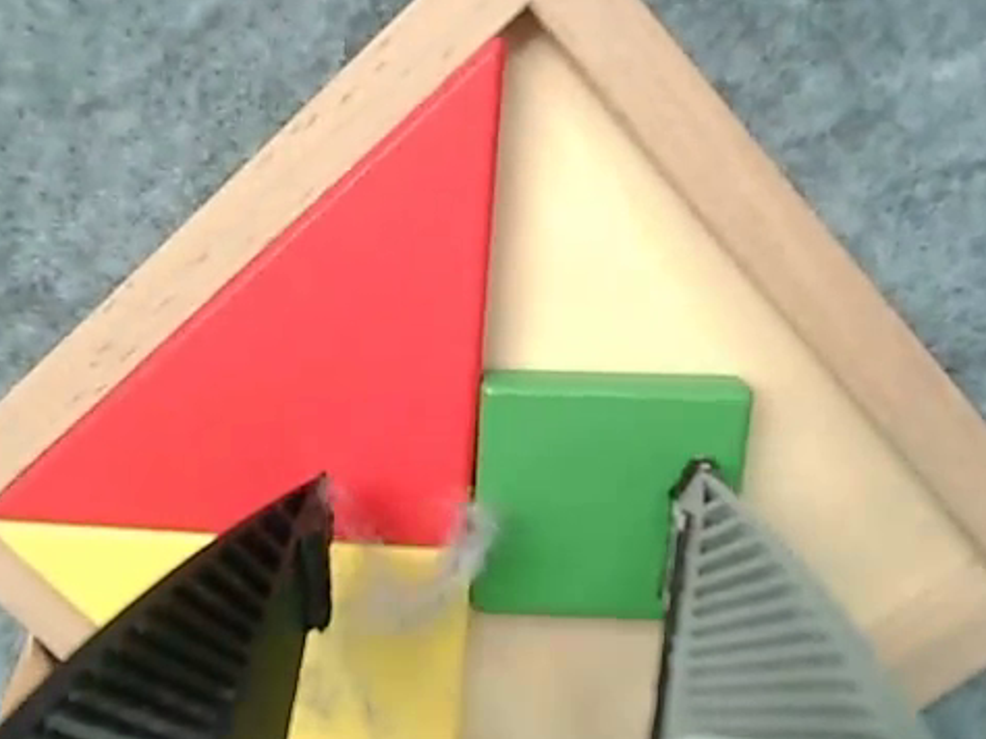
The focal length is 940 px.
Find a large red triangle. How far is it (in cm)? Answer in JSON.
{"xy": [312, 339], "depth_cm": 12.1}
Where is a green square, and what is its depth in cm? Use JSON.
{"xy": [603, 482], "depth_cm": 12.4}
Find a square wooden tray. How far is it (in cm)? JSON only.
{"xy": [696, 129], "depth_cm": 11.2}
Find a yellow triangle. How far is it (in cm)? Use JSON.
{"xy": [366, 723], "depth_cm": 13.7}
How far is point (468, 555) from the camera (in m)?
0.12
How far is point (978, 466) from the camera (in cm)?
12.2
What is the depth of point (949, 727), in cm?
14.3
